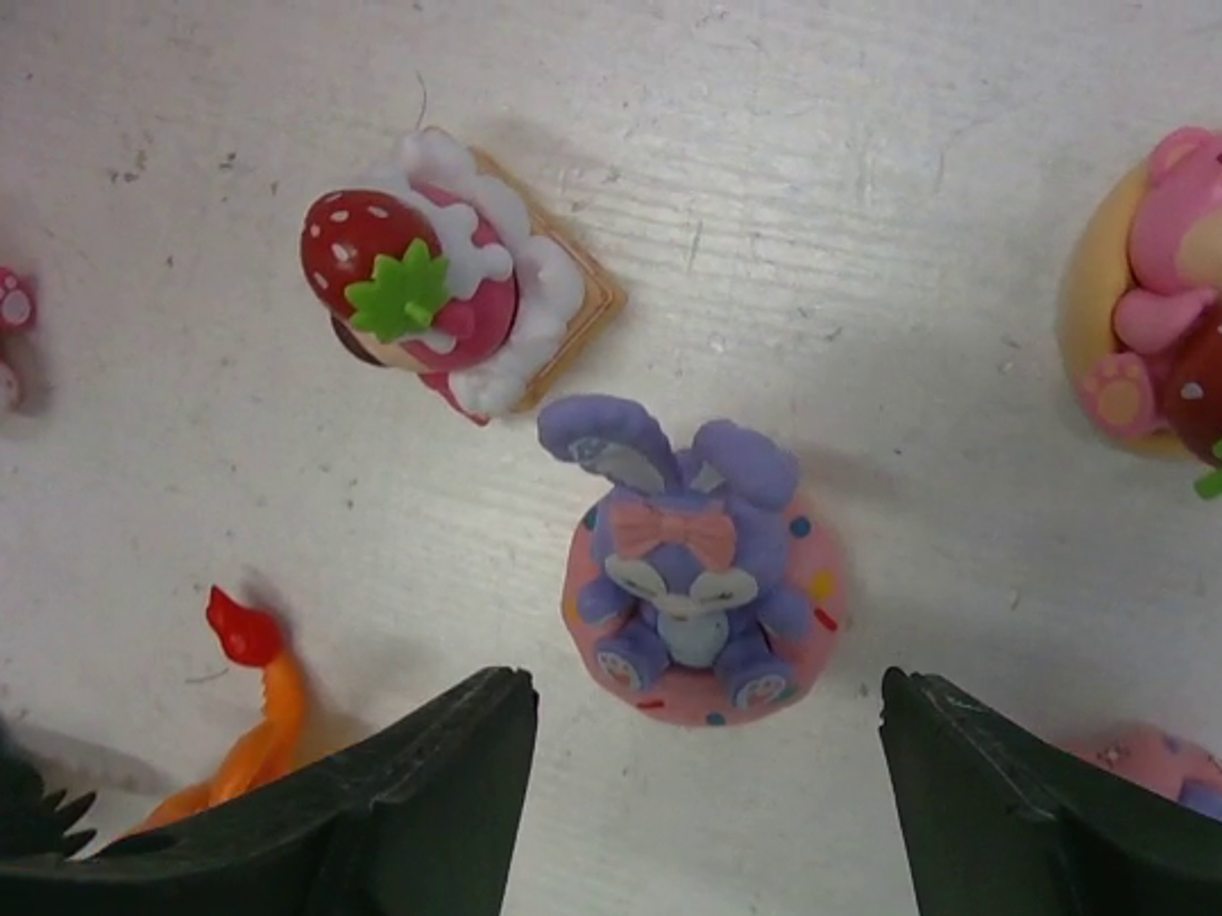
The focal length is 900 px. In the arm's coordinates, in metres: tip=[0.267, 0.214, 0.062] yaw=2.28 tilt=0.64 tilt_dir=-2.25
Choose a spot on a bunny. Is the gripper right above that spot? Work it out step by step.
Bunny: at (688, 538)
Spot straight below the gripper: (709, 618)
Offset right in the picture: about -0.001 m
Offset up in the picture: about 0.018 m
Picture right, in the arm's axes = (cos(yaw), sin(yaw)) = (cos(2.28), sin(2.28)) = (-0.651, 0.759)
Picture up, in the arm's axes = (-sin(yaw), cos(yaw)) = (-0.759, -0.651)
Move = offset right * picture right + offset up * picture up = -0.001 * (-0.651, 0.759) + 0.018 * (-0.759, -0.651) = (-0.013, -0.012) m
Target = tip + move = (0.267, 0.214) + (-0.013, -0.012) = (0.254, 0.202) m
Distance to move = sqrt((-0.013)^2 + (-0.012)^2) = 0.018 m
Lined up (within 0.02 m)? 0.018 < 0.02, so yes
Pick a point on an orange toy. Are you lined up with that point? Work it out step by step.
Orange toy: at (250, 633)
Spot straight below the gripper: (709, 618)
Offset right in the picture: about -0.118 m
Offset up in the picture: about -0.021 m
Picture right, in the arm's axes = (cos(yaw), sin(yaw)) = (cos(2.28), sin(2.28)) = (-0.651, 0.759)
Picture up, in the arm's axes = (-sin(yaw), cos(yaw)) = (-0.759, -0.651)
Move = offset right * picture right + offset up * picture up = -0.118 * (-0.651, 0.759) + (-0.021) * (-0.759, -0.651) = (0.093, -0.076) m
Target = tip + move = (0.267, 0.214) + (0.093, -0.076) = (0.360, 0.138) m
Distance to move = sqrt(0.093^2 + (-0.076)^2) = 0.120 m
Lined up (within 0.02 m)? 0.120 >= 0.02, so no
